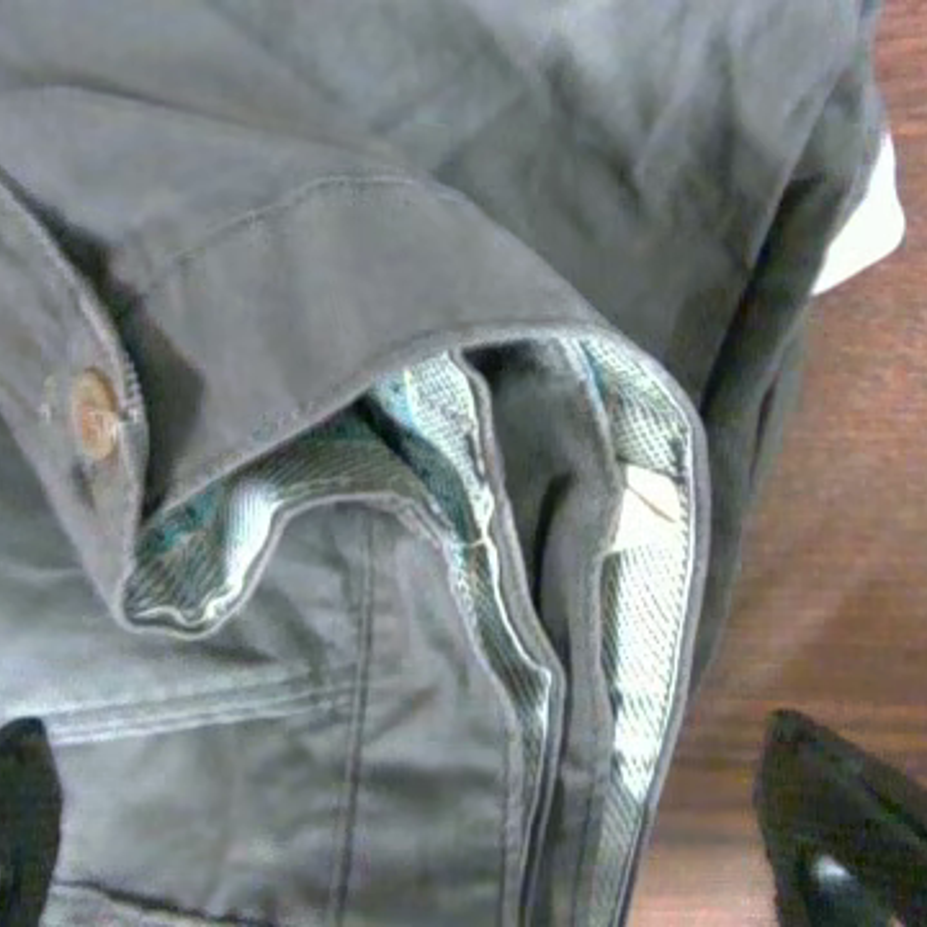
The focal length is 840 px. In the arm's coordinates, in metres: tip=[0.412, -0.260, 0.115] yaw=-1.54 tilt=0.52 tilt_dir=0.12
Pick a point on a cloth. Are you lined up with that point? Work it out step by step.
Cloth: pixel (449, 233)
Where the gripper would land: (430, 646)
Offset right in the image ≈ 0.005 m
Offset up in the image ≈ 0.072 m
Image right, in the arm's axes = (cos(yaw), sin(yaw)) = (cos(-1.54), sin(-1.54)) = (0.031, -1.000)
Image up, in the arm's axes = (-sin(yaw), cos(yaw)) = (1.000, 0.031)
Move = offset right · image right + offset up · image up = 0.005 · (0.031, -1.000) + 0.072 · (1.000, 0.031) = (0.072, -0.003) m
New position = tip + move = (0.412, -0.260) + (0.072, -0.003) = (0.484, -0.263) m
Length of the move = √(0.072² + (-0.003)²) = 0.072 m
Lined up (within 0.02 m)? 0.072 ≥ 0.02, so no
